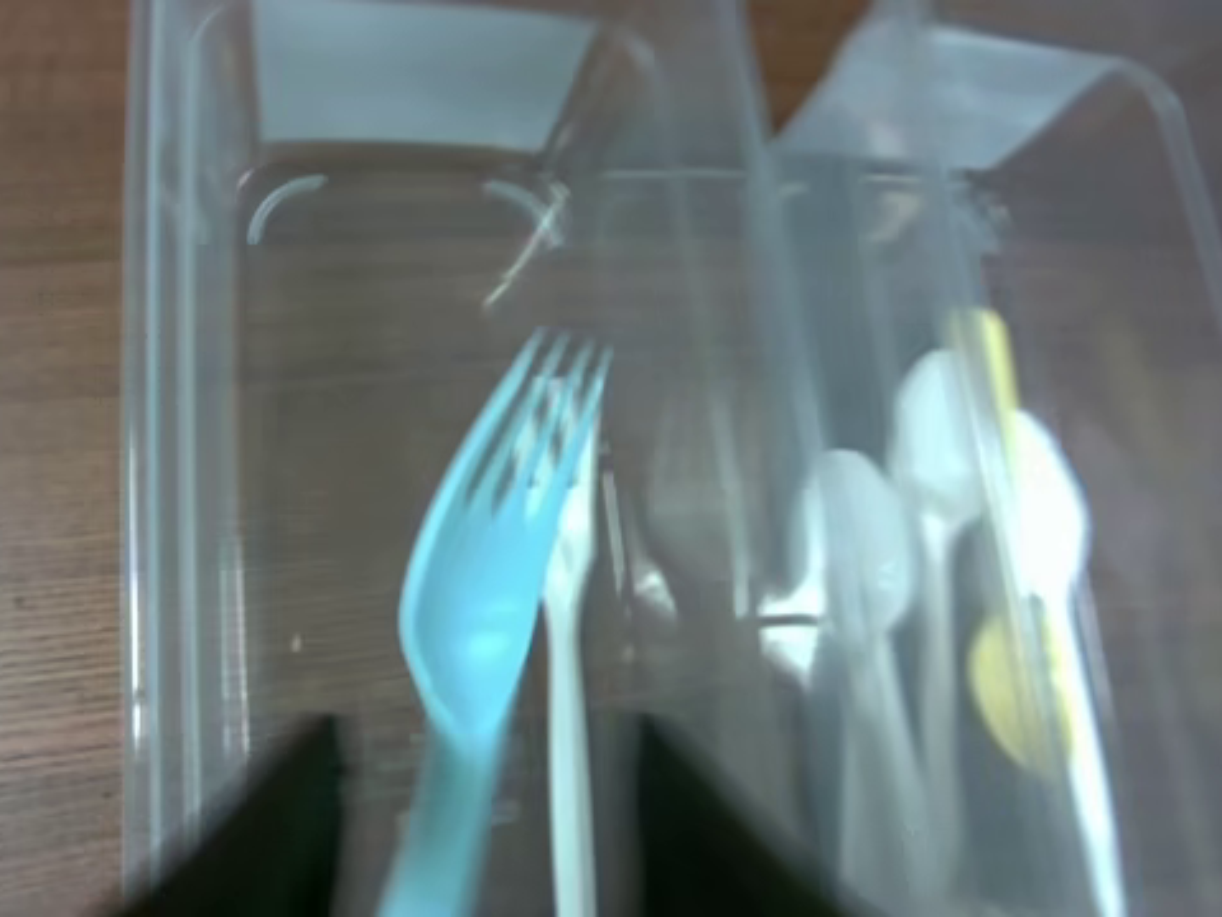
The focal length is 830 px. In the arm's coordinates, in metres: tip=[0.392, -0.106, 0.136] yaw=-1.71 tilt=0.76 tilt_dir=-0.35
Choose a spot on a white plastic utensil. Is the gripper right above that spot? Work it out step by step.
White plastic utensil: at (574, 551)
Where the gripper would land: (386, 719)
Offset right in the picture ~ 0.055 m
Offset up in the picture ~ 0.050 m
Picture right, in the arm's axes = (cos(yaw), sin(yaw)) = (cos(-1.71), sin(-1.71)) = (-0.139, -0.990)
Picture up, in the arm's axes = (-sin(yaw), cos(yaw)) = (0.990, -0.139)
Move = offset right * picture right + offset up * picture up = 0.055 * (-0.139, -0.990) + 0.050 * (0.990, -0.139) = (0.042, -0.061) m
New position = tip + move = (0.392, -0.106) + (0.042, -0.061) = (0.434, -0.167) m
Length of the move = sqrt(0.042**2 + (-0.061)**2) = 0.074 m
Lined up (within 0.02 m)? 0.074 >= 0.02, so no
